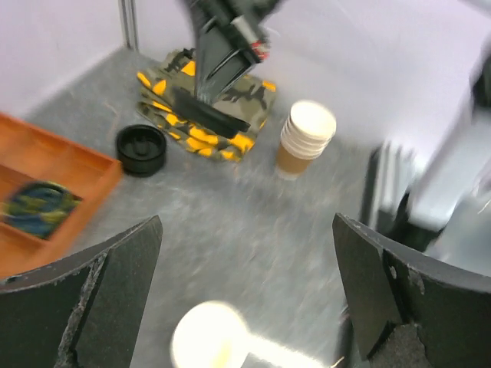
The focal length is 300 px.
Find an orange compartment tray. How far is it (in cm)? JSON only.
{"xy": [34, 153], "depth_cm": 54.3}
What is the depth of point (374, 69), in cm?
65.6
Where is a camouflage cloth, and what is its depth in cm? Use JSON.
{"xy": [248, 101], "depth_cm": 69.6}
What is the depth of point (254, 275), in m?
0.509
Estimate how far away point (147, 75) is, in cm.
66.0
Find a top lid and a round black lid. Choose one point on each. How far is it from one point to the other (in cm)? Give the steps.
Top lid: pixel (312, 119), depth ≈ 55.5 cm
Round black lid: pixel (140, 143), depth ≈ 56.0 cm
Difference across the image ≈ 32.2 cm
Depth difference = 56.0 - 55.5 = 0.5 cm
Distance = sqrt(difference across the image^2 + depth difference^2) = sqrt(32.2^2 + 0.5^2) = 32.2 cm
